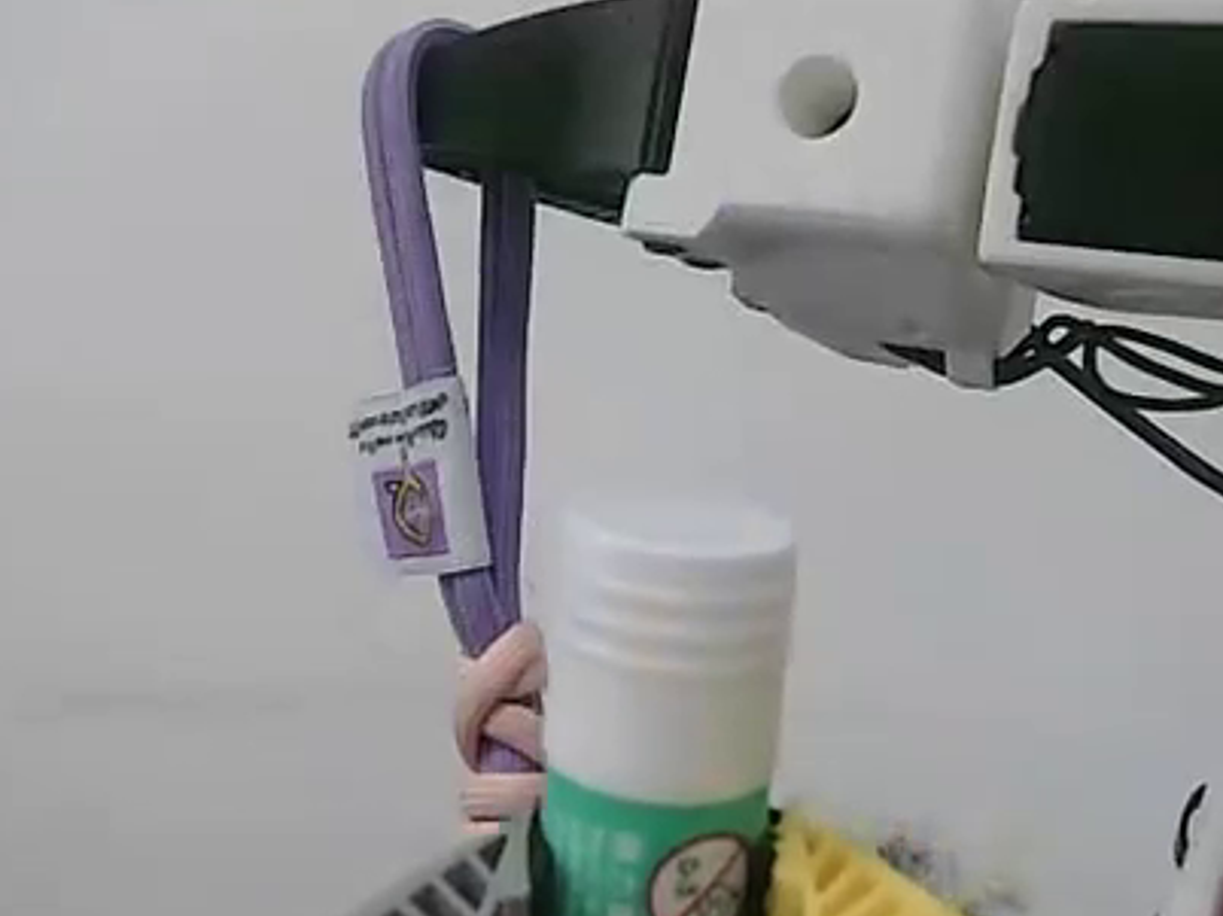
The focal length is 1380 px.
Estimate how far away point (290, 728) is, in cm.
90.1
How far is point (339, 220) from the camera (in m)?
0.879
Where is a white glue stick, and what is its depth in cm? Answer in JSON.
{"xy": [670, 795], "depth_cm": 10.9}
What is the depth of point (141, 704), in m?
0.938
